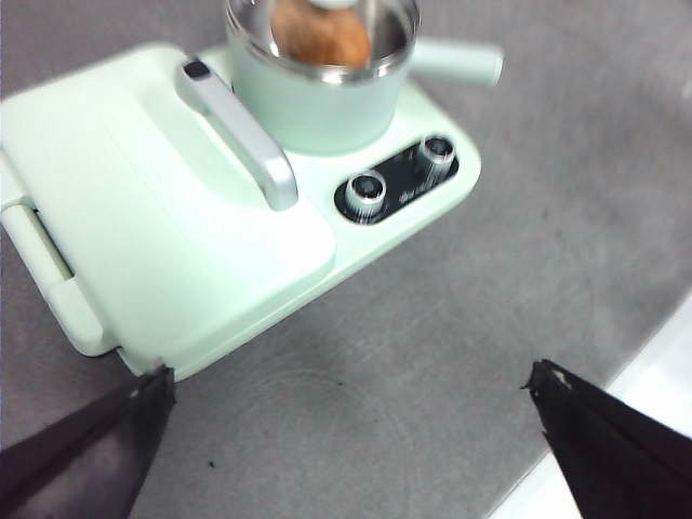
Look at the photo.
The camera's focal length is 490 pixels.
(1) Now determine: the spot at x=51, y=184 or the spot at x=378, y=183, which is farther from the camera?
1) the spot at x=378, y=183 2) the spot at x=51, y=184
Solution: 1
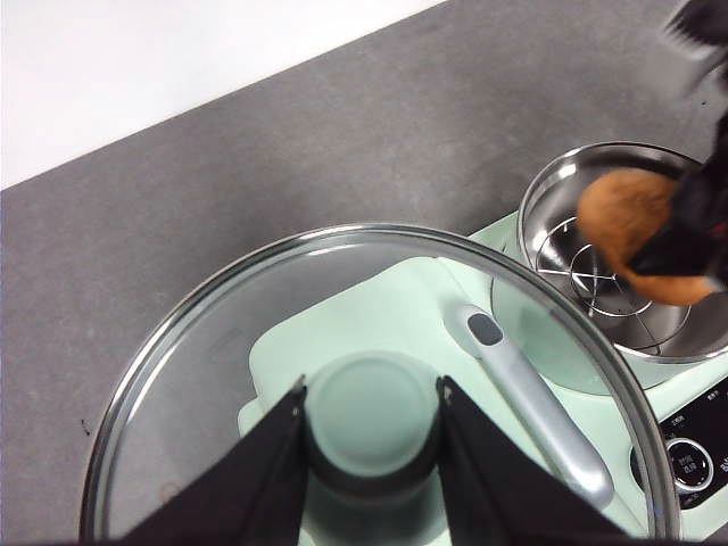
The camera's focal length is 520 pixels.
(2) Now determine: the orange-brown potato near x=630, y=228 or the spot at x=405, y=383, which is farther from the camera?
1) the spot at x=405, y=383 2) the orange-brown potato near x=630, y=228
Solution: 2
